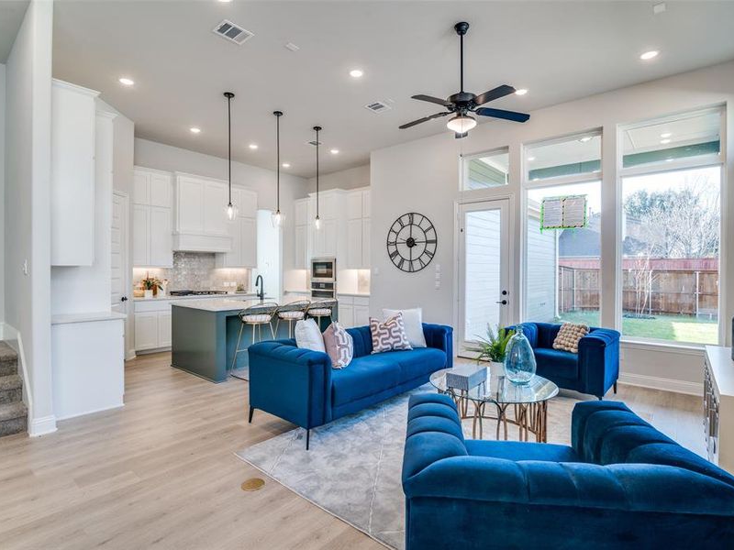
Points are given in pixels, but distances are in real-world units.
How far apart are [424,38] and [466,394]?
321cm

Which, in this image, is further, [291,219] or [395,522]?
[291,219]

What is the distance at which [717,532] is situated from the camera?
105cm

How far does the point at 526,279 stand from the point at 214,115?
4882mm

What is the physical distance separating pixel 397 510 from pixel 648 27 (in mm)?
4409

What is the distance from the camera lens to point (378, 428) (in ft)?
10.8

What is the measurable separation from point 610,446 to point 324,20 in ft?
12.2

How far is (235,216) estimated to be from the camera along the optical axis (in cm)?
727

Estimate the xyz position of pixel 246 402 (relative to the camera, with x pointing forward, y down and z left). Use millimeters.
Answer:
(3931, 1286, 1211)

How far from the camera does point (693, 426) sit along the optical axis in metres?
3.31

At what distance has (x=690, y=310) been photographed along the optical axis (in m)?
4.33

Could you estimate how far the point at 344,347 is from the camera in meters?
3.53

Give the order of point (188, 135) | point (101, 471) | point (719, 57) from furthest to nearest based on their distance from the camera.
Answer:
1. point (188, 135)
2. point (719, 57)
3. point (101, 471)

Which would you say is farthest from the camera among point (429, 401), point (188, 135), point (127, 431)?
point (188, 135)

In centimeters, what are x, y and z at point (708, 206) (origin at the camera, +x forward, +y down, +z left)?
(420, -74, -371)

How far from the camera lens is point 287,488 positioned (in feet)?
7.92

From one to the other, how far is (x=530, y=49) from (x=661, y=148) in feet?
6.77

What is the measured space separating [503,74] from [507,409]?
3.57m

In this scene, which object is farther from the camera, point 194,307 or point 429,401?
point 194,307

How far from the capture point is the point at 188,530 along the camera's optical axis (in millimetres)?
2025

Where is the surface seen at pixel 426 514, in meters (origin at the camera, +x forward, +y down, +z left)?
(1.17, 0.72, -0.18)

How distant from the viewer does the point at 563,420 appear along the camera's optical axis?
3.51m
